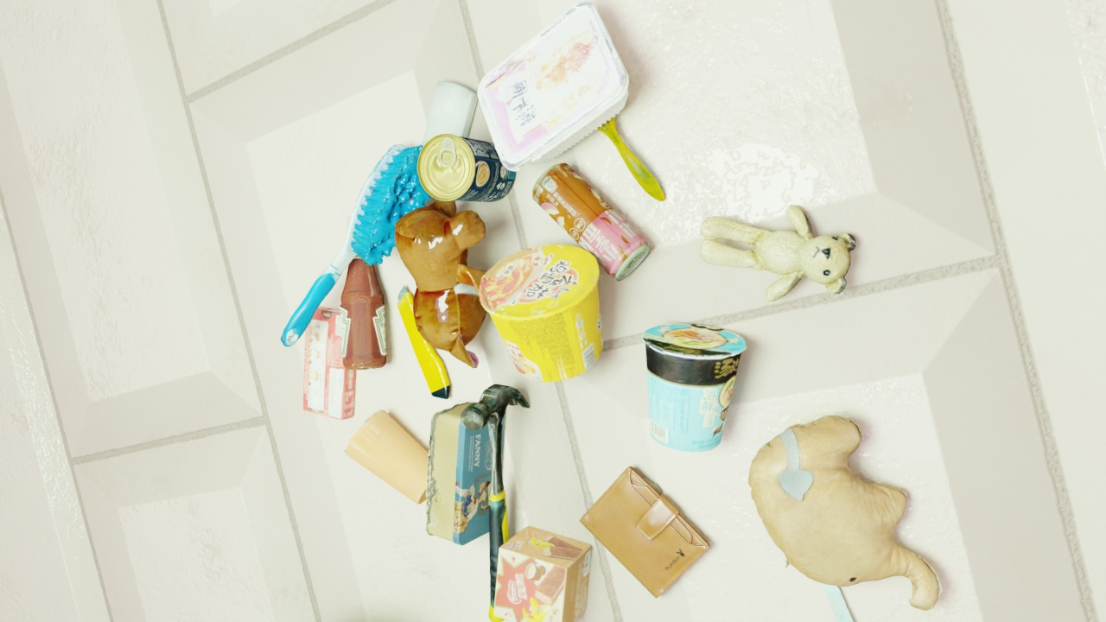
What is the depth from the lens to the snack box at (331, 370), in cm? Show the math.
Edge pixels: (329, 308), (329, 417)
True size across the view ≈ 15.5 cm
Size in the image = 417 − 308 = 109 px
Focal length ≈ 790 px
Depth = focal length × true size / size in the image = 790 × 15.5 / 109 = 112.3 cm
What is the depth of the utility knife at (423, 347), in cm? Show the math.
Edge pixels: (402, 288), (446, 398)
True size across the view ≈ 15.9 cm
Size in the image = √((446 − 402)² + (398 − 288)²) = 118 px
Depth = focal length × true size / size in the image = 790 × 15.9 / 118 = 106.4 cm
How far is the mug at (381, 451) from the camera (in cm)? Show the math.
Edge pixels: (348, 442), (426, 496)
True size across the view ≈ 12.7 cm
Size in the image = √((426 − 348)² + (496 − 442)²) = 95 px
Depth = focal length × true size / size in the image = 790 × 12.7 / 95 = 105.6 cm
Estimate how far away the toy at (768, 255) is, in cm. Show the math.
Edge pixels: (702, 258), (856, 240)
True size across the view ≈ 16.1 cm
Size in the image = √((856 − 702)² + (258 − 240)²) = 155 px
Depth = focal length × true size / size in the image = 790 × 16.1 / 155 = 82.1 cm
